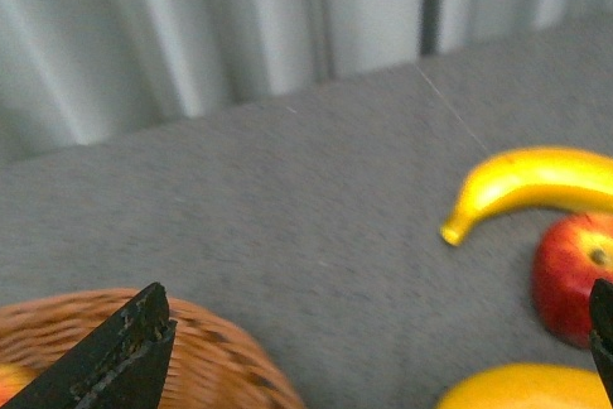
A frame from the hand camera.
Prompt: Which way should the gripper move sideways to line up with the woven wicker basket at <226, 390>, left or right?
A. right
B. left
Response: B.

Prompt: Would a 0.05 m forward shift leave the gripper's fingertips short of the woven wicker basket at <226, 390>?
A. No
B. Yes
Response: B.

